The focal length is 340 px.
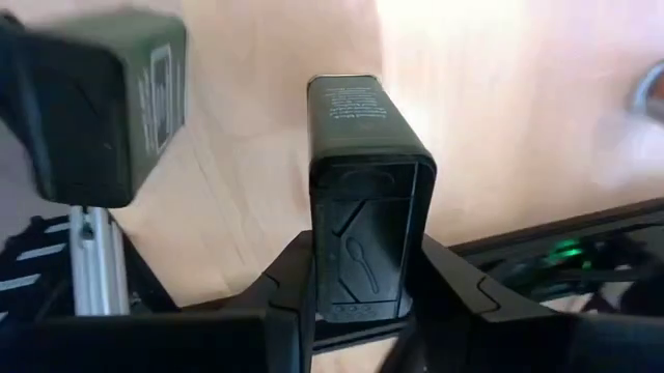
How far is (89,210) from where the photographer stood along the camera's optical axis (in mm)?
218

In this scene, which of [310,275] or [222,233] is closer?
[310,275]

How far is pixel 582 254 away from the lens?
0.882 ft

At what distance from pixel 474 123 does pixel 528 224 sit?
0.367 feet

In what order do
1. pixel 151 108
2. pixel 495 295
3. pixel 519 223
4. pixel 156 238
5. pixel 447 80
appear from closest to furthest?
1. pixel 495 295
2. pixel 151 108
3. pixel 447 80
4. pixel 156 238
5. pixel 519 223

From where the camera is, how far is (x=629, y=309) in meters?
0.244

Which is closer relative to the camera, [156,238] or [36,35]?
[36,35]

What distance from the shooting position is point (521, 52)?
19.8cm

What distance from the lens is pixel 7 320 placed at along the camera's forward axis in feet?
0.927

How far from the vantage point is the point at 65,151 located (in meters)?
0.115

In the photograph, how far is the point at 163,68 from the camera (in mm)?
143

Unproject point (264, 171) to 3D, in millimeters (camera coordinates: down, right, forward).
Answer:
(-11, -45, 219)

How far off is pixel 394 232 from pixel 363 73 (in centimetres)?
13.3

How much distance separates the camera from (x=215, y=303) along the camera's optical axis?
0.897ft

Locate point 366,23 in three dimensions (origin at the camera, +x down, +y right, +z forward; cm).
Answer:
(-8.9, 1.8, 18.0)

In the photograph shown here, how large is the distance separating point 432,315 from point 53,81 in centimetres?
13.0

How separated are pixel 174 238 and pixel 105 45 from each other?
0.540 ft

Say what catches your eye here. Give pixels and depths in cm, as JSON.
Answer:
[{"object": "dark green boxy spice tin", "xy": [362, 187], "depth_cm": 8.0}]
